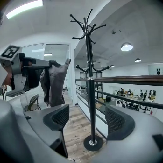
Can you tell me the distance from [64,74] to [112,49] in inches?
179.21

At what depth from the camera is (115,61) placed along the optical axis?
4486 mm

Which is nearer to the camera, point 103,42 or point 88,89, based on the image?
point 88,89

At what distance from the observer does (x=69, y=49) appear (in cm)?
155.2

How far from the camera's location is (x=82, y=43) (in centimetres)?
131.7

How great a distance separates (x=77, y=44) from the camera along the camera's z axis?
1.358 metres

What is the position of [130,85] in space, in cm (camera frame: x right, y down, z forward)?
(538.3, 45.4, 372.3)

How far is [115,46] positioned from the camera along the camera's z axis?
98.50 inches

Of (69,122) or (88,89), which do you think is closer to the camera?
(88,89)

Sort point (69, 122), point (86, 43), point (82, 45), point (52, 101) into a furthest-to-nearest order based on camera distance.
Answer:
point (82, 45)
point (69, 122)
point (86, 43)
point (52, 101)

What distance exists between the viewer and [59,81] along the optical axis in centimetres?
15.7

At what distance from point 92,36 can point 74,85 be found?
2748mm

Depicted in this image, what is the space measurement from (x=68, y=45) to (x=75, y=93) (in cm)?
181.1

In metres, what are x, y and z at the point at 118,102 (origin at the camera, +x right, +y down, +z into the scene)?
(3.869, 2.219, 3.958)

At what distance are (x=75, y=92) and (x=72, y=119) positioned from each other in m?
0.849

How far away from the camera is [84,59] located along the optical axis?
4.726 metres

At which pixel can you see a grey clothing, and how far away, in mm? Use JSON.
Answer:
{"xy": [55, 83], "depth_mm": 152}

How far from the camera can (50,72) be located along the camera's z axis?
0.528 feet
